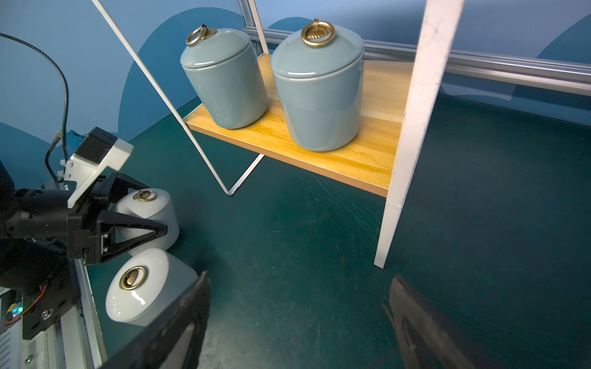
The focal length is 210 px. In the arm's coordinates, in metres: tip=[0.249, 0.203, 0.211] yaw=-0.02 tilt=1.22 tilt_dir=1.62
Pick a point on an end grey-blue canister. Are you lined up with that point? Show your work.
End grey-blue canister: at (218, 58)
Spot straight below the gripper: (325, 347)
Error right in the picture ≈ -0.071 m
Error up in the picture ≈ 0.185 m
Picture right, in the arm's axes = (cos(yaw), sin(yaw)) = (cos(-0.02), sin(-0.02)) = (1.000, -0.020)
Picture up, in the arm's axes = (-sin(yaw), cos(yaw)) = (0.020, 1.000)
Move = error right × picture right + error up × picture up = -0.071 × (1.000, -0.020) + 0.185 × (0.020, 1.000) = (-0.067, 0.186) m
Target = tip + move = (0.249, 0.203) + (-0.067, 0.186) = (0.182, 0.389) m
Distance to move = √((-0.067)² + 0.186²) = 0.198 m
Lined up (within 0.02 m)? 0.198 ≥ 0.02, so no
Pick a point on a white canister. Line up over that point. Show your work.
White canister: at (154, 277)
Spot straight below the gripper: (325, 347)
Error right in the picture ≈ -0.190 m
Error up in the picture ≈ 0.054 m
Picture right, in the arm's axes = (cos(yaw), sin(yaw)) = (cos(-0.02), sin(-0.02)) = (1.000, -0.020)
Picture up, in the arm's axes = (-sin(yaw), cos(yaw)) = (0.020, 1.000)
Move = error right × picture right + error up × picture up = -0.190 × (1.000, -0.020) + 0.054 × (0.020, 1.000) = (-0.189, 0.058) m
Target = tip + move = (0.249, 0.203) + (-0.189, 0.058) = (0.060, 0.261) m
Distance to move = √((-0.189)² + 0.058²) = 0.198 m
Lined up already (within 0.02 m)? 0.198 ≥ 0.02, so no
